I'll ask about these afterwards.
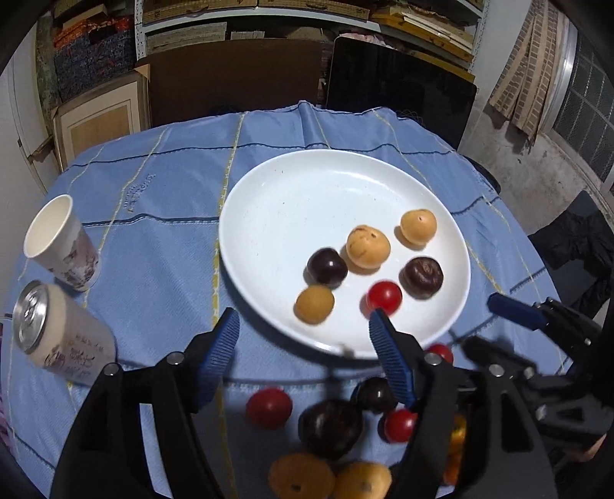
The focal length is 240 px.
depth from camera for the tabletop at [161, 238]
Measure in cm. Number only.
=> 21.9
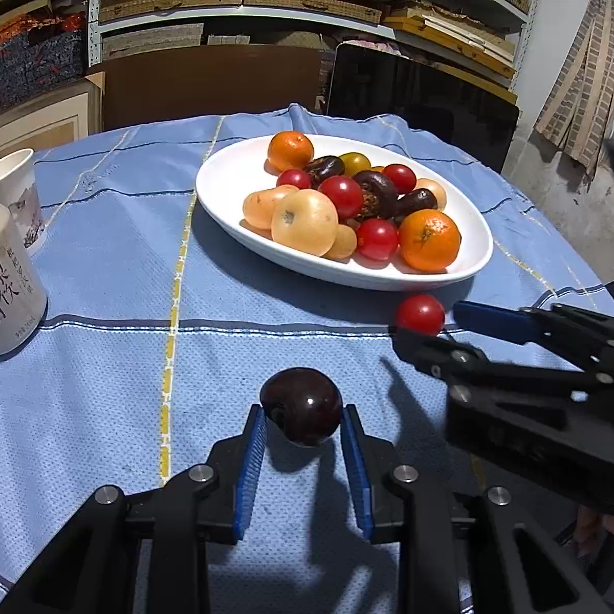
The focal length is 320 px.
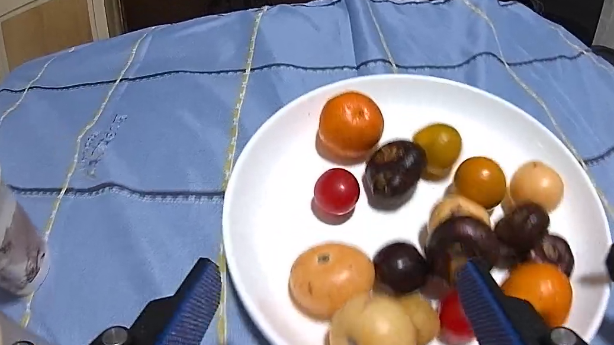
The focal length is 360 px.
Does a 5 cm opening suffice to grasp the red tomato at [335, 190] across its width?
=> yes
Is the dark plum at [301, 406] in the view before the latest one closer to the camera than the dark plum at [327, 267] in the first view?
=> yes
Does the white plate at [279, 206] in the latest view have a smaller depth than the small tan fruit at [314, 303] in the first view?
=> no
